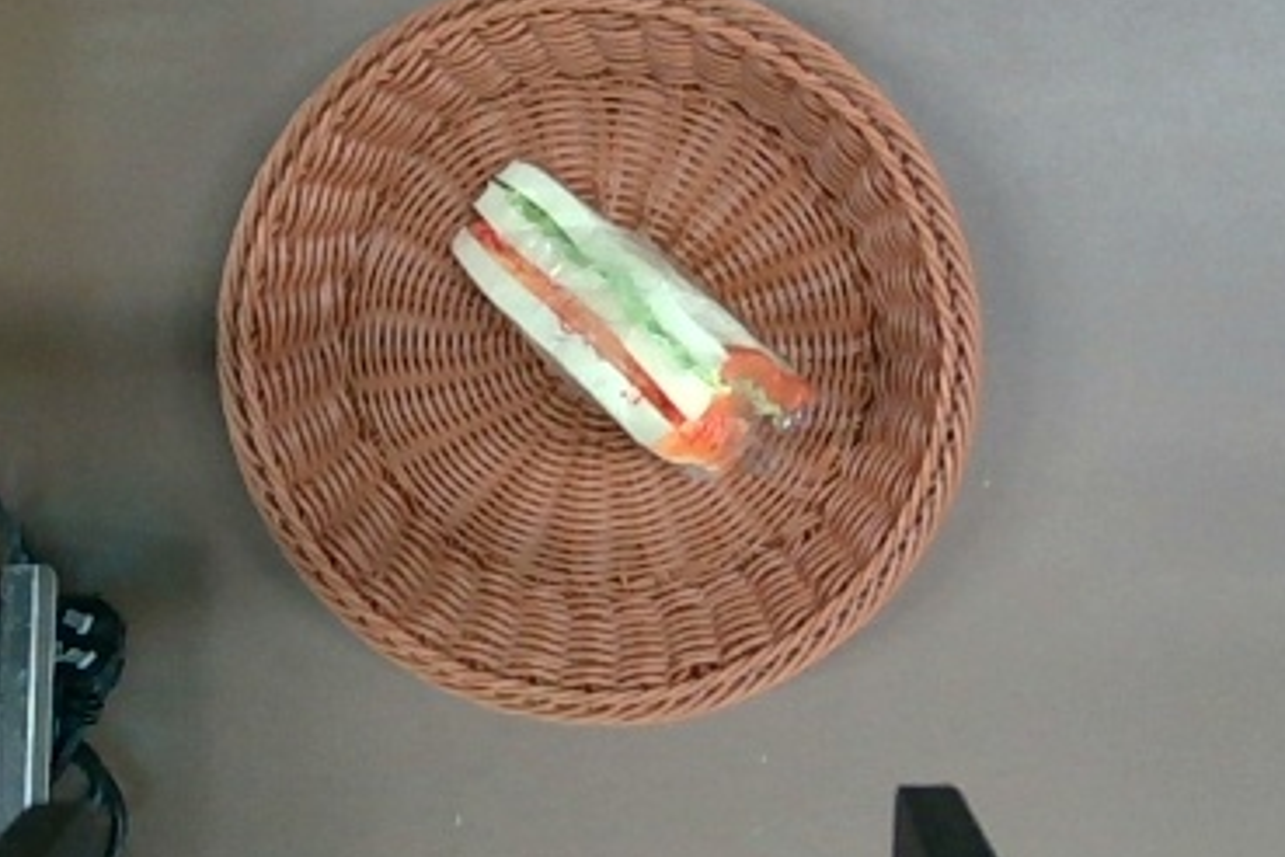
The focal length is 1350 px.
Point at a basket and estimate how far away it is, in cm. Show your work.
Position in the image: (485, 527)
Opposite edges: (221, 346), (976, 346)
Span in pixels = 976 − 221 = 755 px
Real span ≈ 28.9 cm
Depth = focal length × real span / span in pixels = 1350 × 28.9 / 755 = 51.7 cm
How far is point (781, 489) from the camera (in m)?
0.565
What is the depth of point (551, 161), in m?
0.546
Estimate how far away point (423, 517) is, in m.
0.570
